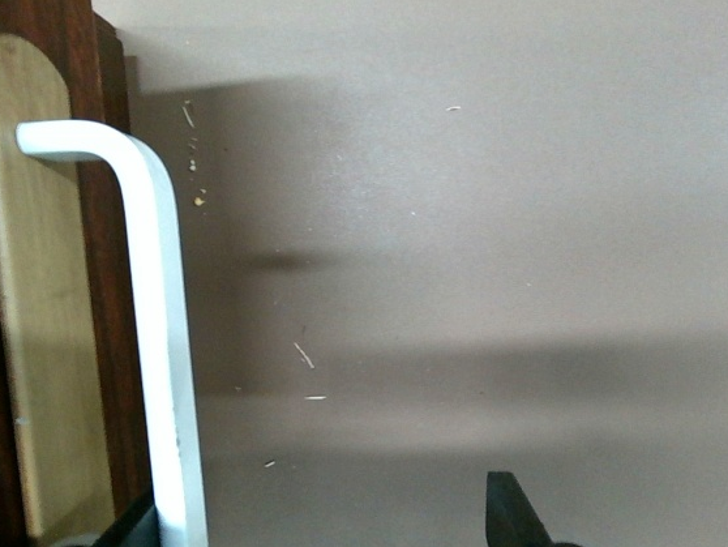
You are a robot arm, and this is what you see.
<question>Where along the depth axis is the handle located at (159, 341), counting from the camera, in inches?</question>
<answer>The camera is 4.8in from the handle located at (159, 341).</answer>
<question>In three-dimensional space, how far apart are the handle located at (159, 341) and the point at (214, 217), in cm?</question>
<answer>Straight line: 16.2cm.</answer>
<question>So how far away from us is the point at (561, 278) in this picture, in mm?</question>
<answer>I'd say 253mm.</answer>
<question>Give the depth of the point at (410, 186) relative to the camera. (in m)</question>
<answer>0.260m.</answer>
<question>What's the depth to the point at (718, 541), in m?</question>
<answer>Roughly 0.252m.</answer>
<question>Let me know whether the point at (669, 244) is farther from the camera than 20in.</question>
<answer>no</answer>
